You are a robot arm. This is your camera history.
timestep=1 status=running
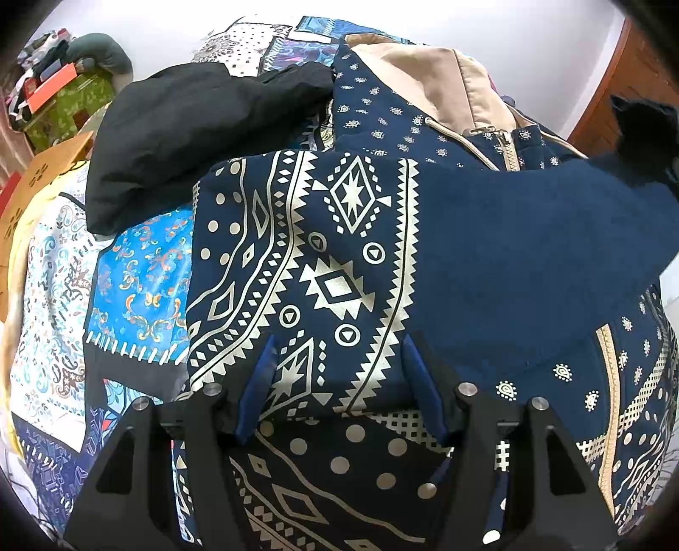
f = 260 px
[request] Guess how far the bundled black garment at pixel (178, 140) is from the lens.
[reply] The depth is 15.8 centimeters.
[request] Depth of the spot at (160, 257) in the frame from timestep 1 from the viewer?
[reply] That's 18.3 centimeters.
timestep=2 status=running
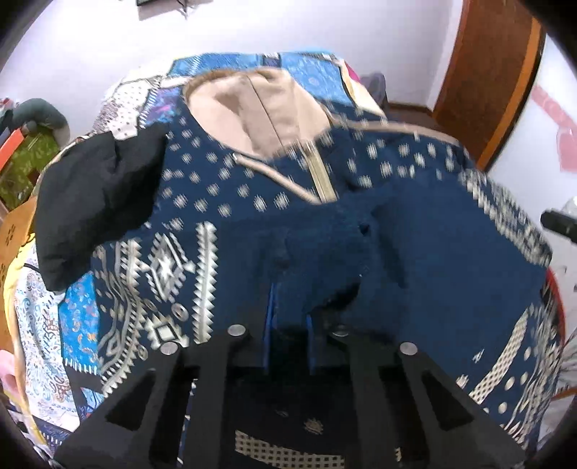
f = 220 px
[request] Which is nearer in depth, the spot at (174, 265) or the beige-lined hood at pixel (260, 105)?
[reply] Should be the spot at (174, 265).
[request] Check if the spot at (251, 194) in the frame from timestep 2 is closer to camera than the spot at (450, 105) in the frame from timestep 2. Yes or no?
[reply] Yes
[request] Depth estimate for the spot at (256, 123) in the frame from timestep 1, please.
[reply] Depth: 16.9 centimeters.
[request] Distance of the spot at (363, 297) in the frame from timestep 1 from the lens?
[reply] Maybe 12.6 centimeters.
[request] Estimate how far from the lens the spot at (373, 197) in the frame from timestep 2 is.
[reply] About 15.7 centimeters from the camera.
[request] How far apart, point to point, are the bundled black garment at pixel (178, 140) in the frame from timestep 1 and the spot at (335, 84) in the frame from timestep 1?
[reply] Estimated: 15.0 centimeters.
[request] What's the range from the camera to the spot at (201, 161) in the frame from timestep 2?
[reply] Roughly 20.7 centimeters.
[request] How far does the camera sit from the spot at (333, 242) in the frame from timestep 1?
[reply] 13.1 centimeters or so.
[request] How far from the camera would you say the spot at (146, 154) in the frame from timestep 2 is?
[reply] It's roughly 19.0 centimeters from the lens.
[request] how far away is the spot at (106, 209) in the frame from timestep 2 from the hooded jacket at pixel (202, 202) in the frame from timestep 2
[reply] It's about 11.8 centimeters.
